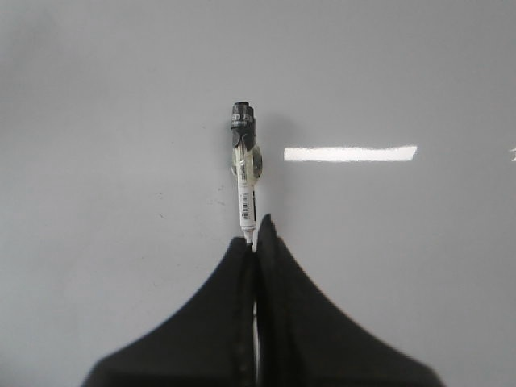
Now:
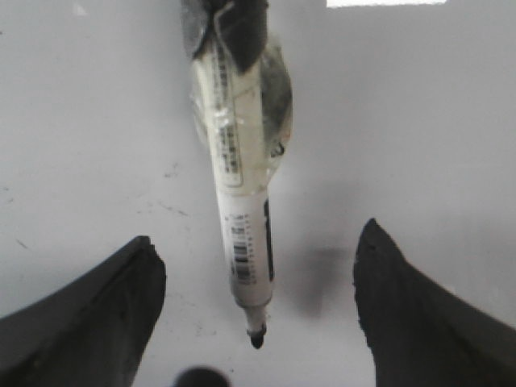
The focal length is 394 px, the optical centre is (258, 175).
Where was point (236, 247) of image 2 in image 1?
[243, 205]
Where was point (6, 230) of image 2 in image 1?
[156, 211]
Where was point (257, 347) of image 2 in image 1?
[250, 254]
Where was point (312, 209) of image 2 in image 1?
[270, 203]
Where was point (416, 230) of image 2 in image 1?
[308, 212]
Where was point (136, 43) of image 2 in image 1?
[214, 145]
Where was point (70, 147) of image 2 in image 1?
[187, 179]
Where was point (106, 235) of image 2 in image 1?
[194, 213]
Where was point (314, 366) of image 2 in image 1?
hidden
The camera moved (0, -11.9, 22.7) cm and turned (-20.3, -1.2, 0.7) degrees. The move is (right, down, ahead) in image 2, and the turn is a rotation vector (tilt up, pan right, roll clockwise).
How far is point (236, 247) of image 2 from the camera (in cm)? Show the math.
In image 1: (243, 205)
Lens distortion: small
With the camera's turn undone = (243, 205) rotated by (20.3, 1.2, -0.7) degrees = (250, 63)
Shift in y = 63 - 247 = -184 px
Pixels from centre = 63 - 175 = -112 px
Depth = (focal length * move down - pixels from centre * move ahead) / shift = (394 * (-11.9) - (-112) * 22.7) / (-184) = (-4688.6 - (-2542.4)) / (-184) = -2146.2 / (-184) = 11.7 cm
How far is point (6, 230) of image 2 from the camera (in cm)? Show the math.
In image 1: (156, 211)
Lens distortion: small
With the camera's turn undone = (156, 211) rotated by (20.3, 1.2, -0.7) degrees = (161, 70)
Shift in y = 70 - 230 = -160 px
Pixels from centre = 70 - 175 = -105 px
Depth = (focal length * move down - pixels from centre * move ahead) / shift = (394 * (-11.9) - (-105) * 22.7) / (-160) = (-4688.6 - (-2383.5)) / (-160) = -2305.1 / (-160) = 14.4 cm
